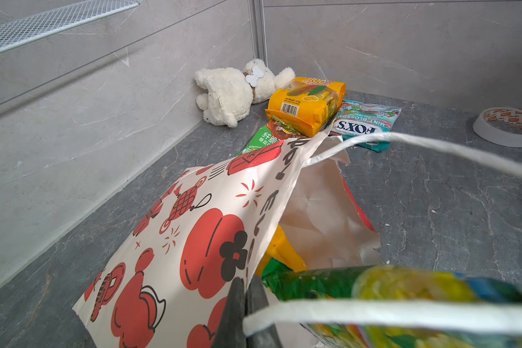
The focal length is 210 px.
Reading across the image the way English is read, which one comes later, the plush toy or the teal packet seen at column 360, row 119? The teal packet.
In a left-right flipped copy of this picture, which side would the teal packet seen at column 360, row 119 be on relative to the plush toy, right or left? Left.
